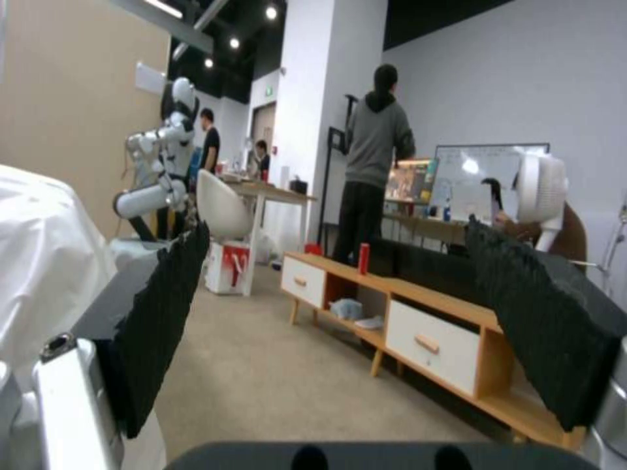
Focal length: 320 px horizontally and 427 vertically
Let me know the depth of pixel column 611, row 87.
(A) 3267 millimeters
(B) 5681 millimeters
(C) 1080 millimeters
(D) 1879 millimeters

(A) 3267 millimeters

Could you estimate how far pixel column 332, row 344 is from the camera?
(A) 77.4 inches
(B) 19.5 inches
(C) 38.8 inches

(A) 77.4 inches

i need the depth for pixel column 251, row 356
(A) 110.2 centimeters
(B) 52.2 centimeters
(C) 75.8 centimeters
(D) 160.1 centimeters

(D) 160.1 centimeters

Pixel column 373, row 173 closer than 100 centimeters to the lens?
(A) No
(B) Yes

(A) No

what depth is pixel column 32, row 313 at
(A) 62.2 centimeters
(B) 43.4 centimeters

(B) 43.4 centimeters

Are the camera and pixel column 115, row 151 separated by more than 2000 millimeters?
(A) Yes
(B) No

(A) Yes

